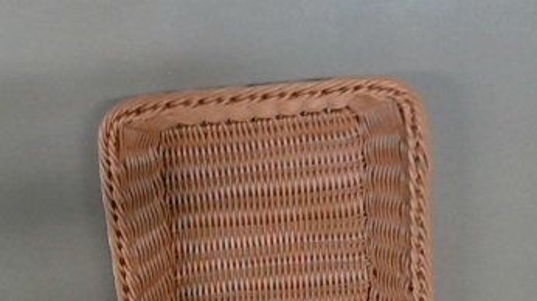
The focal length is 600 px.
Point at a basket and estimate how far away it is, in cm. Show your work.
Position in the image: (267, 207)
Edge pixels: (117, 288), (430, 269)
Size in the image = sqrt((430 - 117)^2 + (288 - 269)^2) = 314 px
Actual size: about 24.1 cm
Depth = focal length * actual size / size in the image = 600 * 24.1 / 314 = 46.1 cm
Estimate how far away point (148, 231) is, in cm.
48.7
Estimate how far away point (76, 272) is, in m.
0.519
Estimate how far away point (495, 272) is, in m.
0.518
